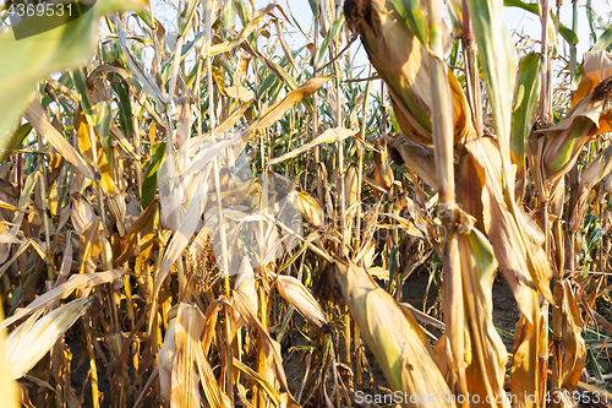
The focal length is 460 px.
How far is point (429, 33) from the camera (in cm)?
58.1
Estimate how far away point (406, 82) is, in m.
0.625
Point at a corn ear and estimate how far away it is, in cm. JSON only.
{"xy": [391, 336], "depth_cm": 62.2}
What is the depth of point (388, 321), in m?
0.630
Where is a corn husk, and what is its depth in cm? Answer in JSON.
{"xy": [39, 336], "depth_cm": 99.2}
